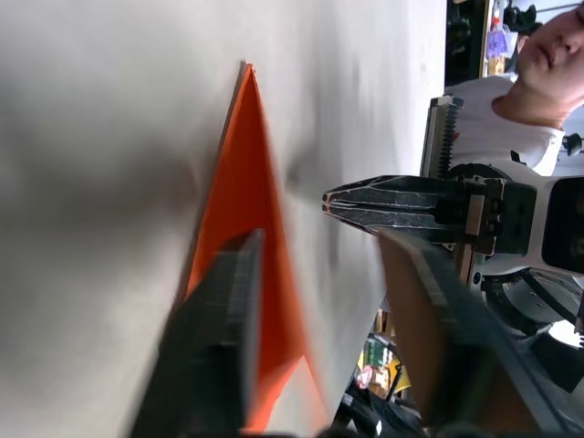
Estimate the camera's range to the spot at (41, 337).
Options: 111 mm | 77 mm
77 mm
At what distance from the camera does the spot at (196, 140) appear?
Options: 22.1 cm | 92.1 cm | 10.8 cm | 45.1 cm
10.8 cm
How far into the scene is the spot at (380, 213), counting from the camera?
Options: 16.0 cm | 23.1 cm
16.0 cm
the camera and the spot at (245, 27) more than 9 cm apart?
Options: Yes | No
Yes
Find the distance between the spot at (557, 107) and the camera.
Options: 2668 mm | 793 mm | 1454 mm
793 mm
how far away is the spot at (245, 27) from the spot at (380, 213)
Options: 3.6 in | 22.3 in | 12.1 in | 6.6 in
3.6 in
